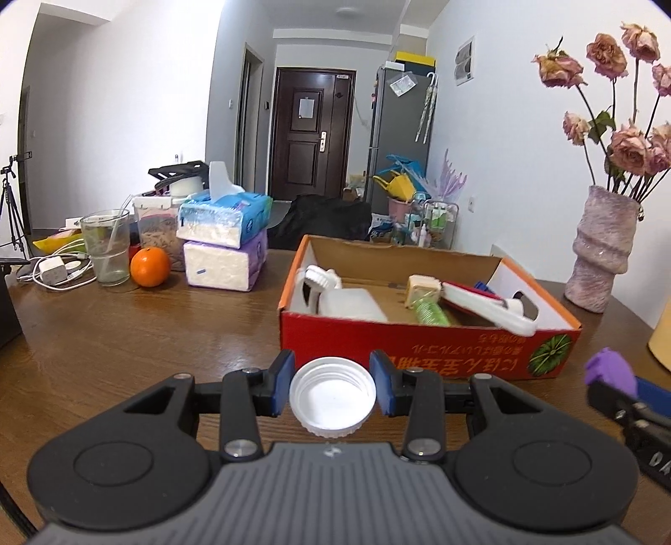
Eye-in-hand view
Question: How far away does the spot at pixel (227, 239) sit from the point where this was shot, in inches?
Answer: 16.0 in

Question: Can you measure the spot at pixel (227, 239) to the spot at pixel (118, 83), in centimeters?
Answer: 312.4 cm

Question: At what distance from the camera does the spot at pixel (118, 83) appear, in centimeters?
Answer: 203.1 cm

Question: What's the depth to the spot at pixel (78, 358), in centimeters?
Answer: 25.2 cm

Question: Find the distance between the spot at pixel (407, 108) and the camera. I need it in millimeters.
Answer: 2613 mm

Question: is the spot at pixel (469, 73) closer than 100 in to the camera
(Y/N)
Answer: Y

